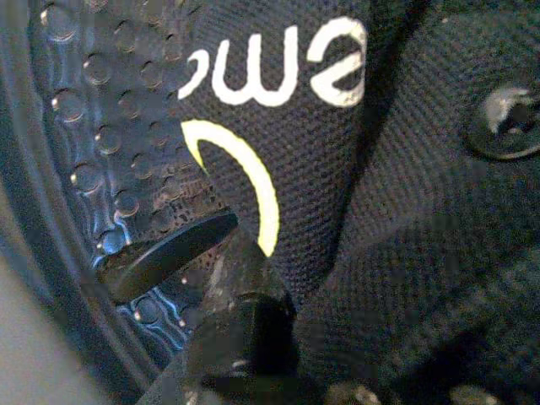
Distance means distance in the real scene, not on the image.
Can you estimate how far the spot at pixel (23, 257) is from the spot at pixel (474, 89)?
Answer: The distance is about 23 cm.
Can you estimate how far the spot at pixel (263, 263) is from the spot at pixel (229, 301)?
Answer: The distance is about 1 cm.
Can you estimate how far the spot at pixel (275, 295) is from the spot at pixel (283, 131)?
Answer: The distance is about 3 cm.
Please report the distance between the lens and the spot at pixel (23, 257).
Answer: The camera is 20 cm from the spot at pixel (23, 257).
Work out which of the spot at pixel (70, 372) and the spot at pixel (275, 295) is closer to the camera.
Answer: Should be the spot at pixel (275, 295).
So how far away from us is the spot at pixel (283, 131) in this picture?
Answer: About 6 cm from the camera.
